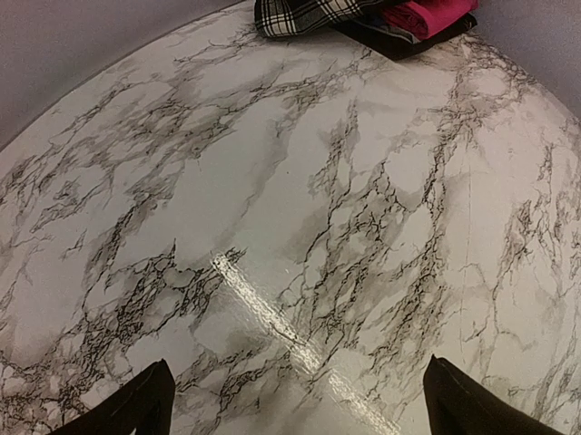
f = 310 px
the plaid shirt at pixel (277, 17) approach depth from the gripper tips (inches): 12.6
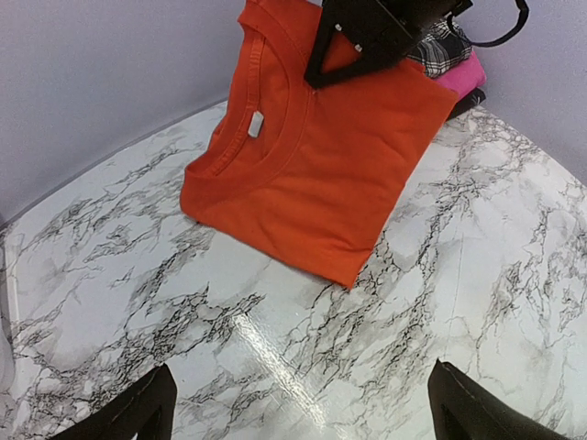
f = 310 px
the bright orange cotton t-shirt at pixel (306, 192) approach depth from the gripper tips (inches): 8.1
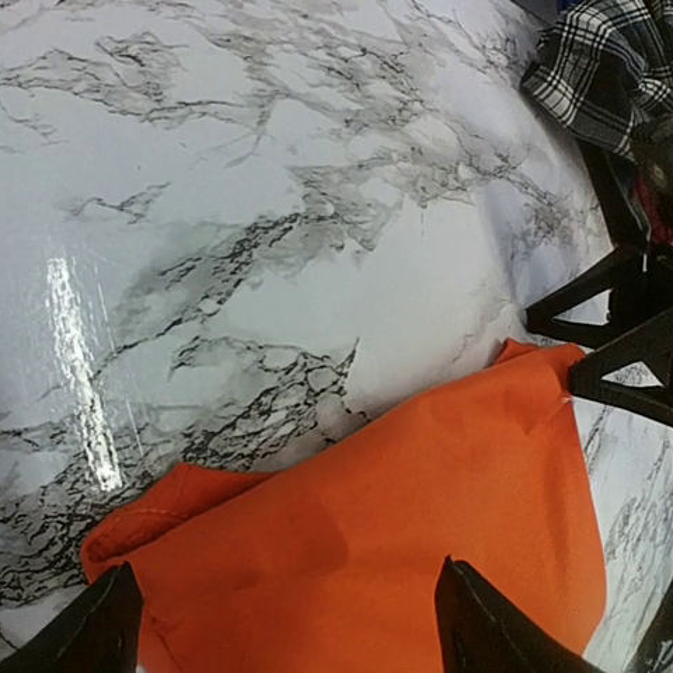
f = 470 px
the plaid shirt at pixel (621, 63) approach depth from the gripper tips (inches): 9.5
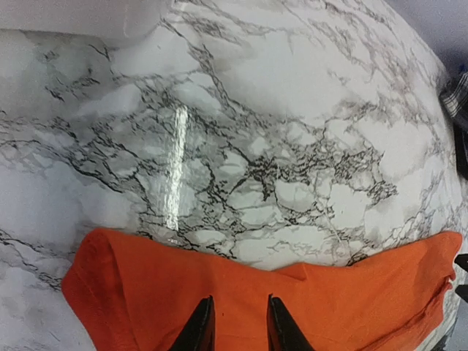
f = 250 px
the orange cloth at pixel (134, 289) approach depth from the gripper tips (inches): 0.8
